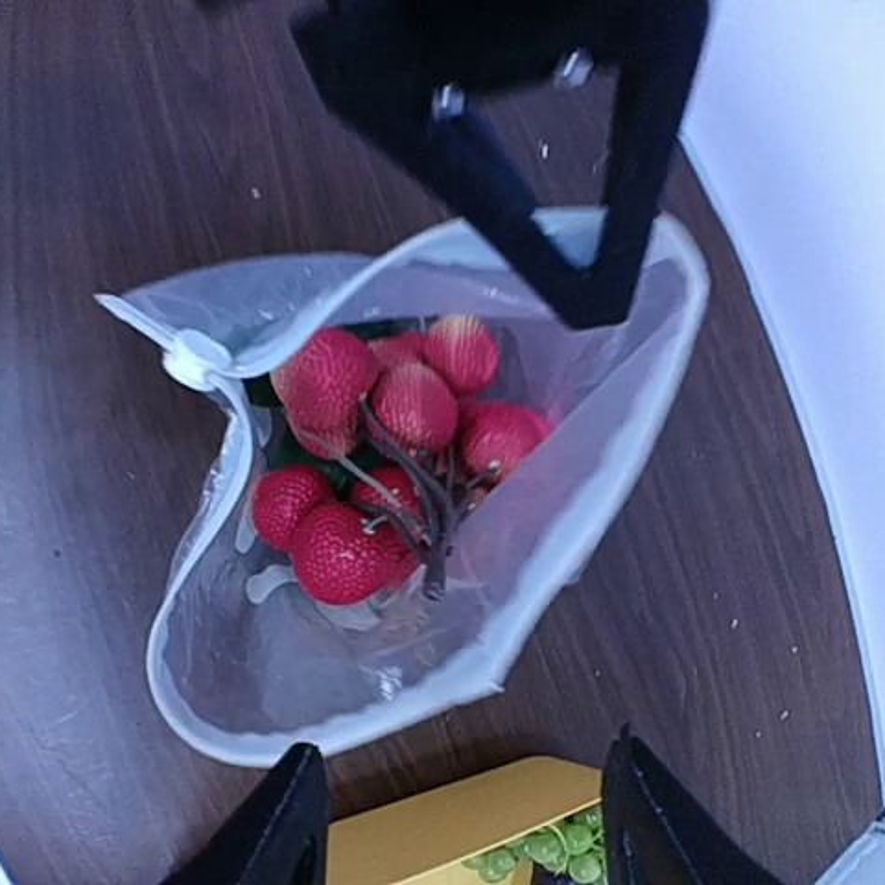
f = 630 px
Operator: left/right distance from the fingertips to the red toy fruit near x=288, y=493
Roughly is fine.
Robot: Approximately 3 inches left.
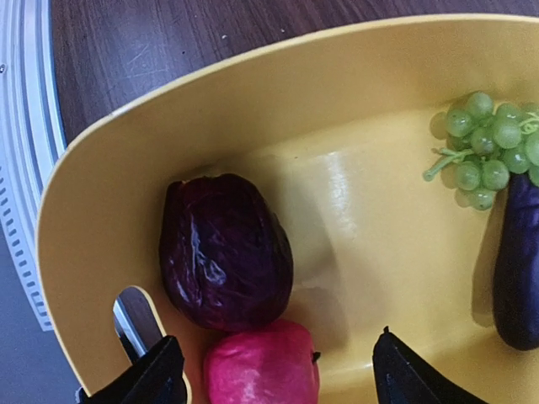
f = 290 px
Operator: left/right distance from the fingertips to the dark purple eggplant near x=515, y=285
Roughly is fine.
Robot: Approximately 6 inches right.
